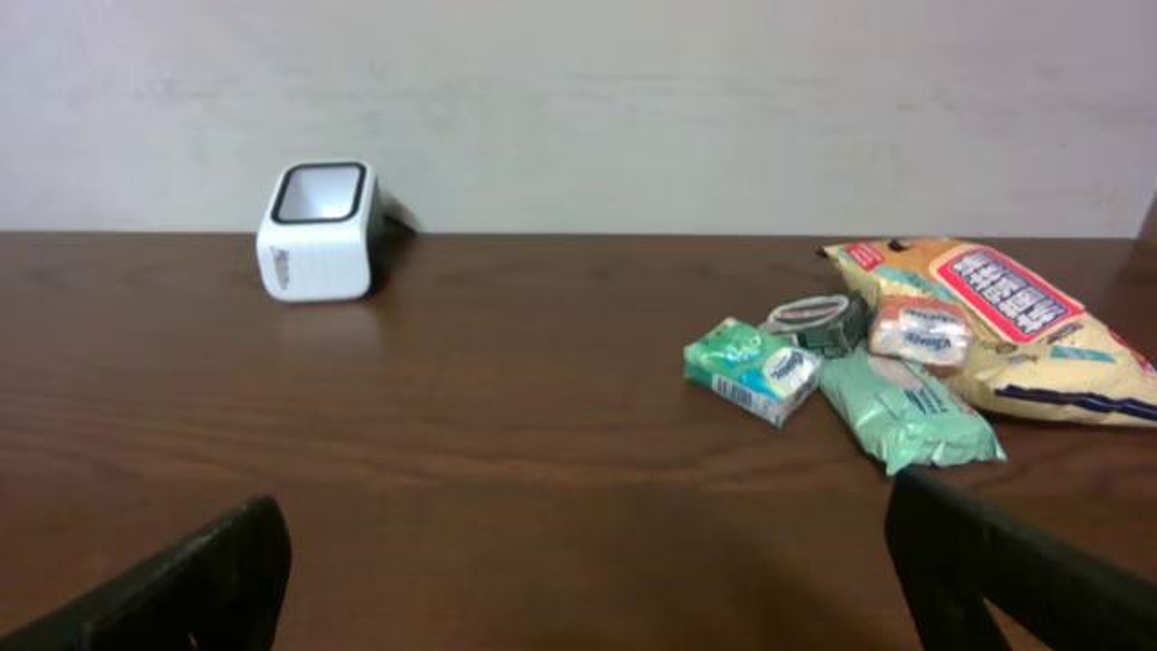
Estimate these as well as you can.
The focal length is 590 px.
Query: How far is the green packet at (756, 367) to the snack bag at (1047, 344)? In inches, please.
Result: They're about 6.9 inches apart.
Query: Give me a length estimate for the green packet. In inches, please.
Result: It comes to about 2.9 inches.
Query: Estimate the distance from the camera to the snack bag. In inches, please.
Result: It's about 13.9 inches away.
